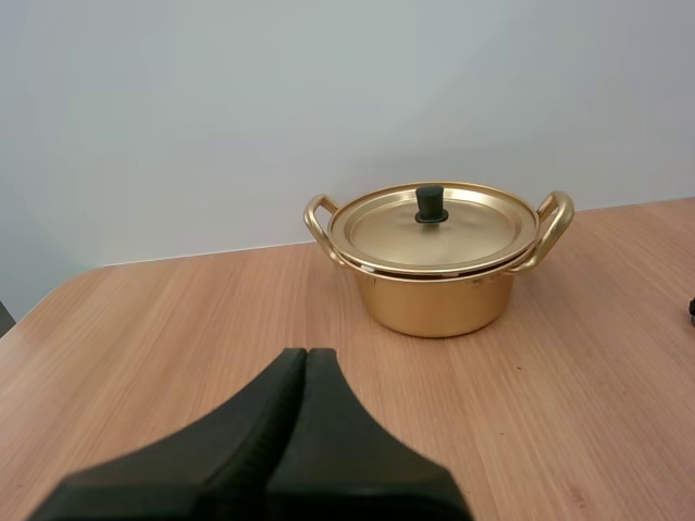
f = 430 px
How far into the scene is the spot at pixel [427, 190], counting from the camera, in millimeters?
I'd say 332 mm.

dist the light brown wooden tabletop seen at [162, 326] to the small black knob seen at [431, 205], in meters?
They're about 0.264 m apart.

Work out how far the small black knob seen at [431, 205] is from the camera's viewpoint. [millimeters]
330 mm or so.

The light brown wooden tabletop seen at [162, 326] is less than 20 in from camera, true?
yes

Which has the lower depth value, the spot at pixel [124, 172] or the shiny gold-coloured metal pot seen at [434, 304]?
That would be the shiny gold-coloured metal pot seen at [434, 304].

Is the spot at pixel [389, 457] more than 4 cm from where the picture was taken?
yes

